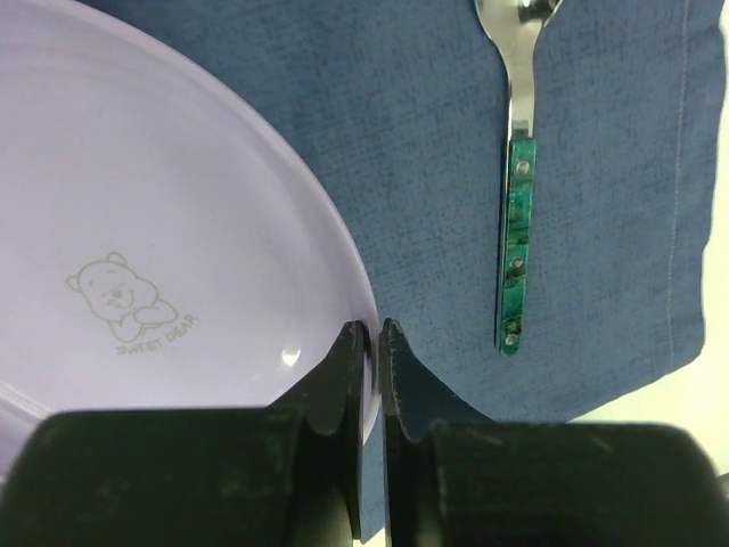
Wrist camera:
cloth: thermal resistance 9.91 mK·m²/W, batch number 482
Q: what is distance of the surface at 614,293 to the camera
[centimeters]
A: Looks like 24.2 cm.
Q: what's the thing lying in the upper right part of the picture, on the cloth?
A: a piece of metal cutlery
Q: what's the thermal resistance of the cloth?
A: the cloth's thermal resistance is 9.91 mK·m²/W.
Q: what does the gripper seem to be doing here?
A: it seems to be grasping the rim of the pale plate to pick it up or set it down.
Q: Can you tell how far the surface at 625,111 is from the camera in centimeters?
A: It's roughly 19.7 cm from the lens.
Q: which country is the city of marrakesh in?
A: morocco
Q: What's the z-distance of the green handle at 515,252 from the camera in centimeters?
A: Approximately 21.1 cm.
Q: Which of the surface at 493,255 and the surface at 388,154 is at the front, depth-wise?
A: Pretty sure it's the surface at 388,154.
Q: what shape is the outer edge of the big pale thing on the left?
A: curved, rounded
